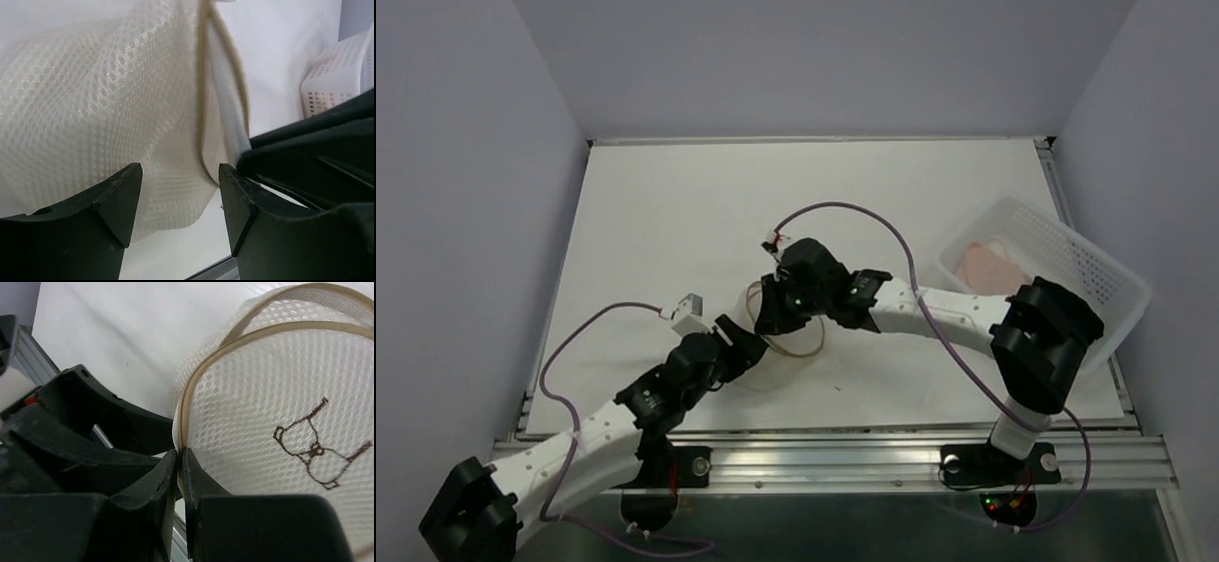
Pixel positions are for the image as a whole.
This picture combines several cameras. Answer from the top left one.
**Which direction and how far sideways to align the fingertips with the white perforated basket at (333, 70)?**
Looks like 26.7 cm right.

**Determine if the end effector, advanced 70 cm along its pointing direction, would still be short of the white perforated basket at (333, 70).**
no

